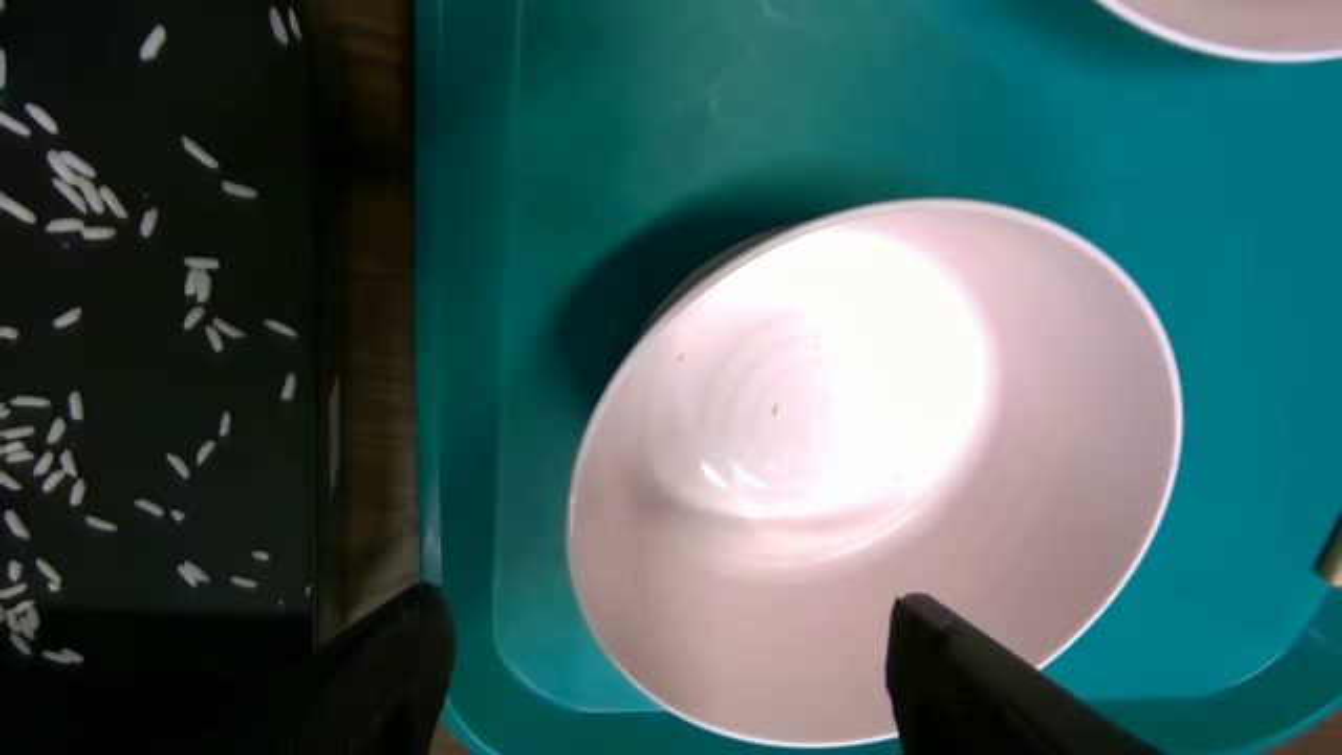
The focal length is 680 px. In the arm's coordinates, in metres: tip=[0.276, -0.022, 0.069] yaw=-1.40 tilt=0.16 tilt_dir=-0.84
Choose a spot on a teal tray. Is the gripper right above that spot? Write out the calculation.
Teal tray: at (651, 126)
Where the gripper would land: (631, 427)
Error right in the picture ≈ 0.005 m
Error up in the picture ≈ 0.063 m
Picture right, in the arm's axes = (cos(yaw), sin(yaw)) = (cos(-1.40), sin(-1.40)) = (0.170, -0.985)
Picture up, in the arm's axes = (-sin(yaw), cos(yaw)) = (0.985, 0.170)
Move = error right × picture right + error up × picture up = 0.005 × (0.170, -0.985) + 0.063 × (0.985, 0.170) = (0.063, 0.006) m
Target = tip + move = (0.276, -0.022) + (0.063, 0.006) = (0.339, -0.016) m
Distance to move = √(0.063² + 0.006²) = 0.063 m
Lined up (within 0.02 m)? 0.063 ≥ 0.02, so no
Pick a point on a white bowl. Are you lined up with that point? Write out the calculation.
White bowl: at (888, 420)
Where the gripper would land: (631, 427)
Error right in the picture ≈ 0.065 m
Error up in the picture ≈ -0.005 m
Picture right, in the arm's axes = (cos(yaw), sin(yaw)) = (cos(-1.40), sin(-1.40)) = (0.170, -0.985)
Picture up, in the arm's axes = (-sin(yaw), cos(yaw)) = (0.985, 0.170)
Move = error right × picture right + error up × picture up = 0.065 × (0.170, -0.985) + (-0.005) × (0.985, 0.170) = (0.006, -0.065) m
Target = tip + move = (0.276, -0.022) + (0.006, -0.065) = (0.282, -0.087) m
Distance to move = √(0.006² + (-0.065)²) = 0.065 m
Lined up (within 0.02 m)? 0.065 ≥ 0.02, so no
